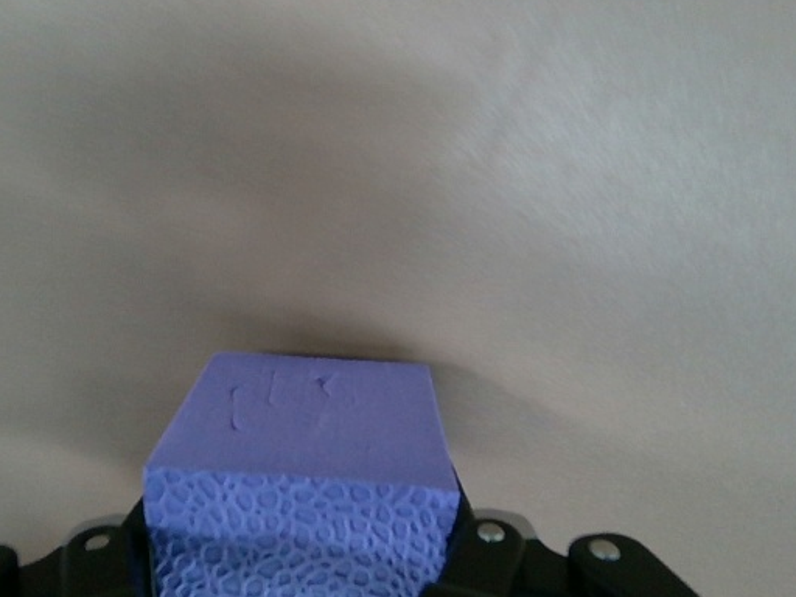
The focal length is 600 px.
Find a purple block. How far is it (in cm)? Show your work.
Location: (302, 490)
Edge pixels: (145, 490), (457, 490)
Apparent size = 457 - 145 = 312 px
Actual size ≈ 5.9 cm
Distance = focal length · actual size / apparent size = 600 · 5.9 / 312 = 11.3 cm
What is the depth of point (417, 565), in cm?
11.5
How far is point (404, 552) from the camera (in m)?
0.115
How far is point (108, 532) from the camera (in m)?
0.114
